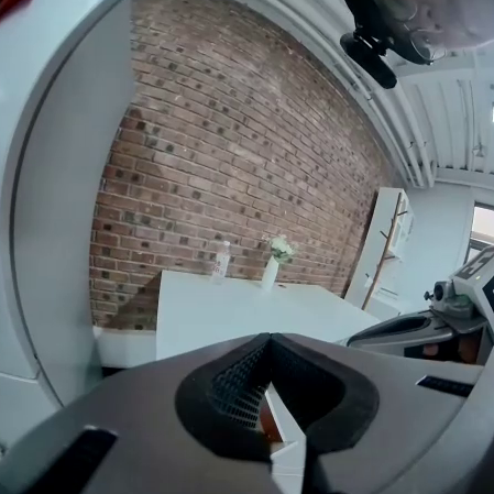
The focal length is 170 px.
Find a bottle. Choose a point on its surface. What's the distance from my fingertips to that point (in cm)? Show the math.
Where the fingertips would meet: at (279, 328), depth ≈ 11.0 cm
Bottle: at (224, 249), depth ≈ 78.5 cm
Forward = object depth - fingertip depth = 78.5 - 11.0 = 67.5 cm
Right of the fingertips ≈ -21.5 cm
Down from the fingertips ≈ -6.8 cm
Straight-line distance = √(forward² + right² + down²) = √(67.5² + (-21.5)² + (-6.8)²) = 71.2 cm
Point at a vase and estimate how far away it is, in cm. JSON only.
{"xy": [271, 271], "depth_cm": 92.8}
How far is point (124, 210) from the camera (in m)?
0.58
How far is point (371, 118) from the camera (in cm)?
129.0
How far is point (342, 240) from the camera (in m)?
1.50
